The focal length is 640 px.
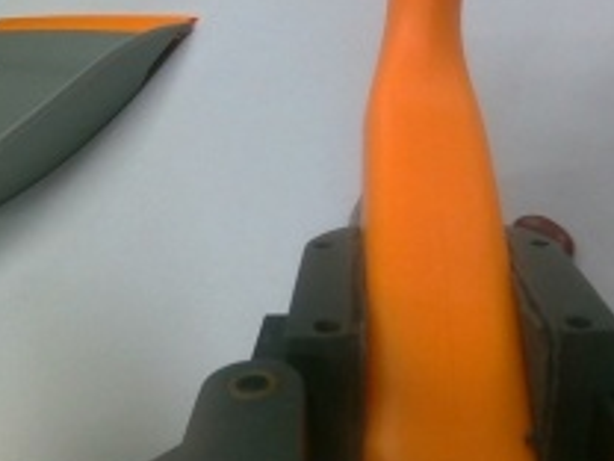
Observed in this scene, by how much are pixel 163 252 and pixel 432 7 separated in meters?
0.140

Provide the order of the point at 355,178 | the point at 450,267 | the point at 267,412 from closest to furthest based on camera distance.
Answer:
the point at 267,412 < the point at 450,267 < the point at 355,178

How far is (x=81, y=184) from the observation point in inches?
10.52

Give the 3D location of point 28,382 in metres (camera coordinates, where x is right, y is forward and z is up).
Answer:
(-0.090, 0.217, -0.049)

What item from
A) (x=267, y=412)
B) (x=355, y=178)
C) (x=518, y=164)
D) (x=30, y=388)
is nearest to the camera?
(x=267, y=412)

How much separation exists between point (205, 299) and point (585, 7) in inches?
5.68

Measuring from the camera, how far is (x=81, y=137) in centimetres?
27.7

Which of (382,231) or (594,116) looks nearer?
(382,231)

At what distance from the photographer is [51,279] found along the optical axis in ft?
0.791

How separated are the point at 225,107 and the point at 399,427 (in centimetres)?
18.9

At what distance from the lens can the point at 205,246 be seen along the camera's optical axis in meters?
0.210

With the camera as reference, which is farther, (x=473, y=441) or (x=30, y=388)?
(x=30, y=388)

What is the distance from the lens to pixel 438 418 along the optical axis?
7.6cm

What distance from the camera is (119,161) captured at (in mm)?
263

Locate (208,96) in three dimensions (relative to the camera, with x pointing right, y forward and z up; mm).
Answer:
(-38, 258, 53)

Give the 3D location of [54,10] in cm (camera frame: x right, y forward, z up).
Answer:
(-14.2, 38.2, 12.5)

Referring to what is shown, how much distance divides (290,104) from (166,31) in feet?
0.284

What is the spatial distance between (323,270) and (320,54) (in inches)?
6.31

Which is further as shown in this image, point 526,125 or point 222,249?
point 222,249

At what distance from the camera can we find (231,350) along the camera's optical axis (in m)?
0.181

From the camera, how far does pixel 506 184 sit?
0.544ft

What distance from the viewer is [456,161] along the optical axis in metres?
0.094

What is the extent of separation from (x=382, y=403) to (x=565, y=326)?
24mm
